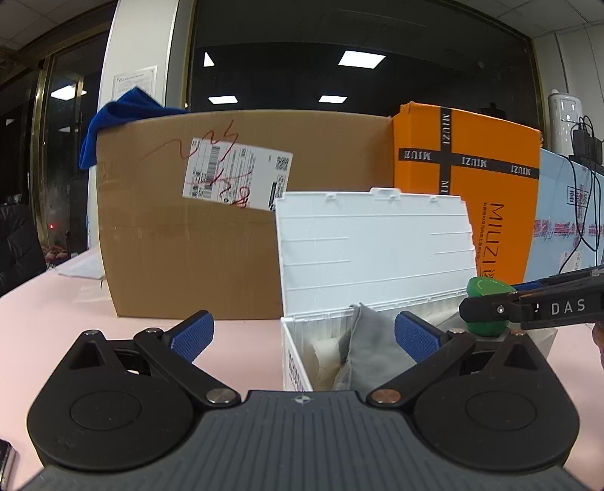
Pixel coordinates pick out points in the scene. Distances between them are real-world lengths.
The Euclidean distance from the spot at (229, 84) to the spot at (442, 108) measures 383 centimeters.
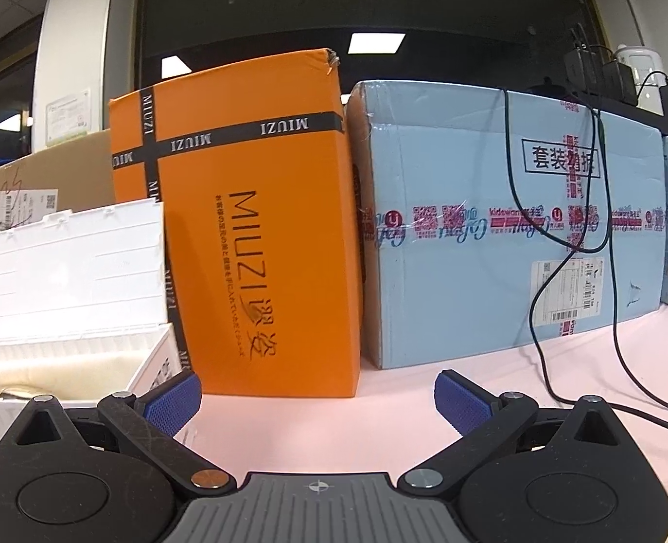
The Euclidean distance from the spot at (162, 326) to the spot at (43, 281) measures 12 centimeters.
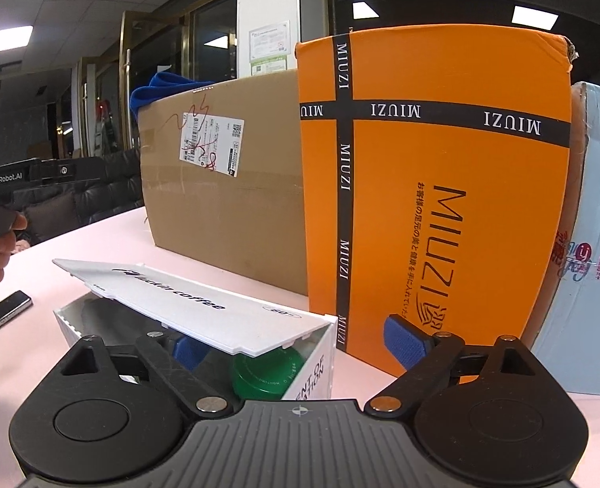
The Euclidean distance from the spot at (166, 174) to the spot at (464, 318) measures 47 centimeters.
